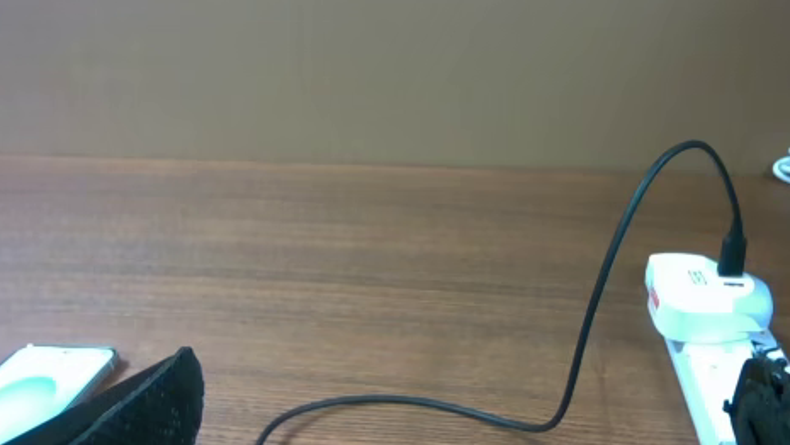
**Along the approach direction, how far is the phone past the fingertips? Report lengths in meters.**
0.180 m

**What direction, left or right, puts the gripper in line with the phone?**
left

